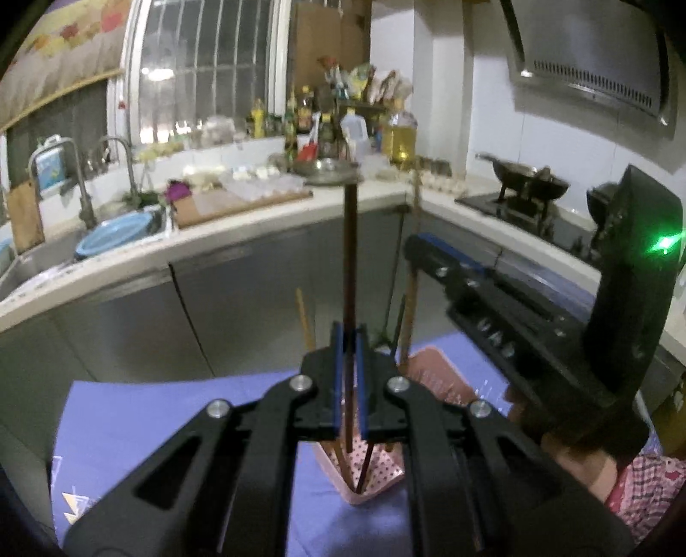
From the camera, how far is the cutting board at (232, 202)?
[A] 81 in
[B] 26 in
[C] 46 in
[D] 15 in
B
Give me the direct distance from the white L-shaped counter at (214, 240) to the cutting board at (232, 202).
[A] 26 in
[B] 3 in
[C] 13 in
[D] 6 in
D
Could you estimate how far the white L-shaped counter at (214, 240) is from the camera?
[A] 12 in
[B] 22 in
B
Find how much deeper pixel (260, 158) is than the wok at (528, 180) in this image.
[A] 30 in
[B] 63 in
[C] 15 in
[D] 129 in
C
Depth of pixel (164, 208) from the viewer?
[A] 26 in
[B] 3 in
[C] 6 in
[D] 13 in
A
